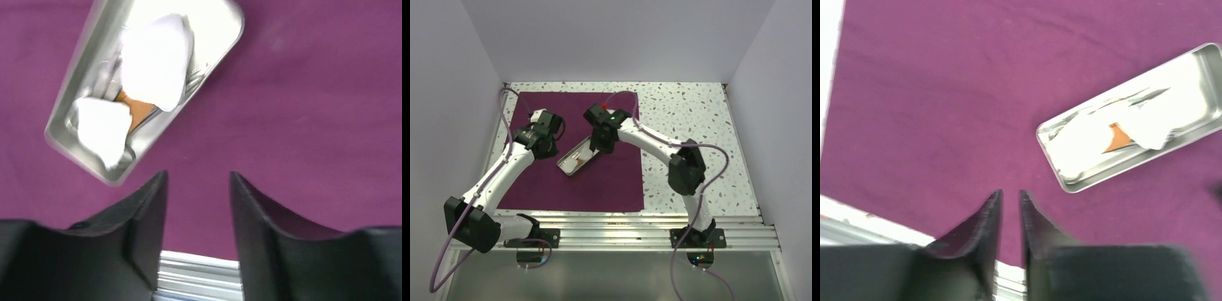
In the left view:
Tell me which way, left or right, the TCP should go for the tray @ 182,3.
The tray @ 182,3? left.
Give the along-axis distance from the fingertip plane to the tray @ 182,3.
About 10.8 centimeters, forward only.
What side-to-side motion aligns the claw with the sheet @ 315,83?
Probably 8.6 centimeters to the right.
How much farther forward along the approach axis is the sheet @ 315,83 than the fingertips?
Around 7.6 centimeters to go.
